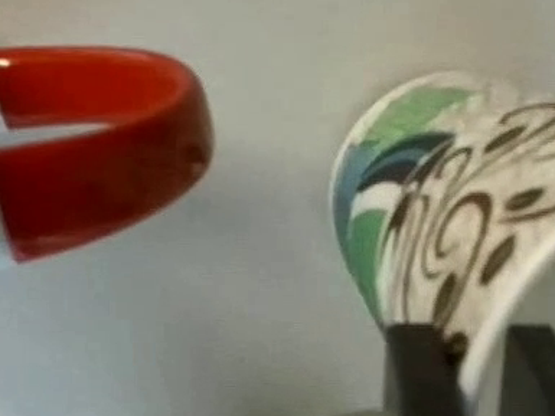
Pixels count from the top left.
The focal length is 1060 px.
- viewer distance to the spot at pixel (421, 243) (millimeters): 186
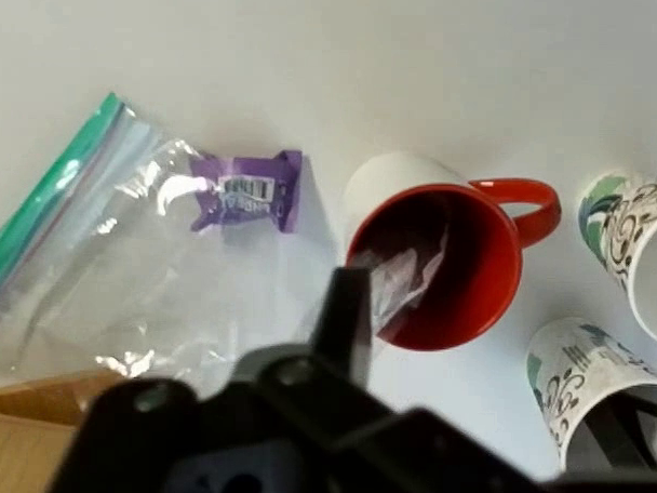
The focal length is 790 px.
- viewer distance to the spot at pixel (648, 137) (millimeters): 482
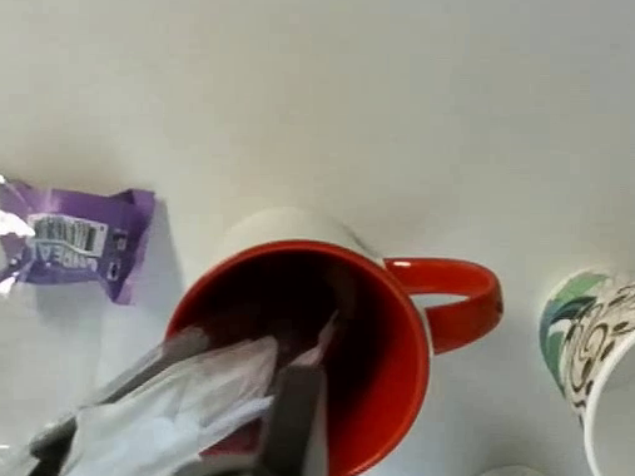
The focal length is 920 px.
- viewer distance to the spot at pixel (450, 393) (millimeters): 423
